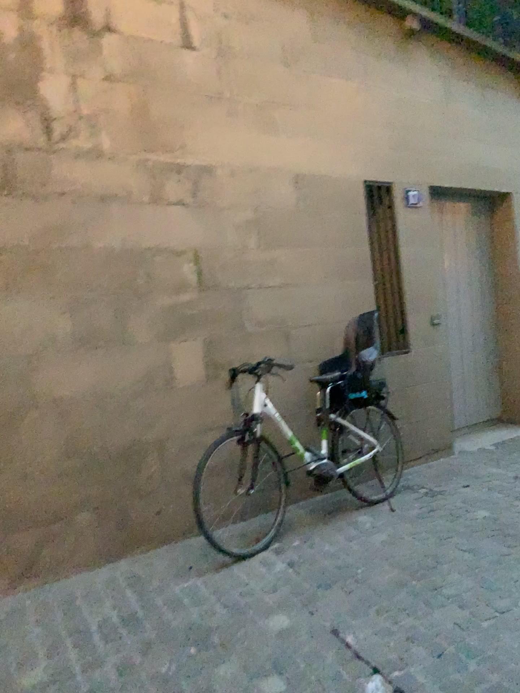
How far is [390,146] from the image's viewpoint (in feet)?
15.9

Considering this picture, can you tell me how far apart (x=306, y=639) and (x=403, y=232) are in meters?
3.47

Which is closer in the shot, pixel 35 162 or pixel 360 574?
pixel 360 574

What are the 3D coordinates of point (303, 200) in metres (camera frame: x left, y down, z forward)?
(-0.33, -1.04, 4.27)

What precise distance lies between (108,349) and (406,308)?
2.66 metres

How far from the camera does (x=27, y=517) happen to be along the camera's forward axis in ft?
9.74

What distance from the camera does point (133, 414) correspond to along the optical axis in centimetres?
337

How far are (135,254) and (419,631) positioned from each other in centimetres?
247

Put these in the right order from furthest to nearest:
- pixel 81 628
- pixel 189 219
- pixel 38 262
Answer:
pixel 189 219
pixel 38 262
pixel 81 628

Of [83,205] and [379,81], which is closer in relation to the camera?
[83,205]

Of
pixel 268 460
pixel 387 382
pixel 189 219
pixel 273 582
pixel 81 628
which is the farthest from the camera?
pixel 387 382

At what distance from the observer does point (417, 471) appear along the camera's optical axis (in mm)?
4555

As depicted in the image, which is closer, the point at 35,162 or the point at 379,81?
the point at 35,162

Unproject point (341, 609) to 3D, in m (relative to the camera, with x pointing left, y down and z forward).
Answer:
(-0.37, 1.23, 2.60)

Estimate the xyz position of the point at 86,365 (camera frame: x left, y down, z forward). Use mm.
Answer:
(969, 150, 3219)

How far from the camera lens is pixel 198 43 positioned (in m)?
3.80

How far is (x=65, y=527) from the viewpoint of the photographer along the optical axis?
3.08m

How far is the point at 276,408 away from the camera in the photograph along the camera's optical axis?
3.97m

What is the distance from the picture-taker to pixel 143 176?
3500 millimetres

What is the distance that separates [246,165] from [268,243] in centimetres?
56

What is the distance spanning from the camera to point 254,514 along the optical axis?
12.6 feet

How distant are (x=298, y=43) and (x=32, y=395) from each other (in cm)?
324

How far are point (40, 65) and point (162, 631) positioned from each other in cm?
297
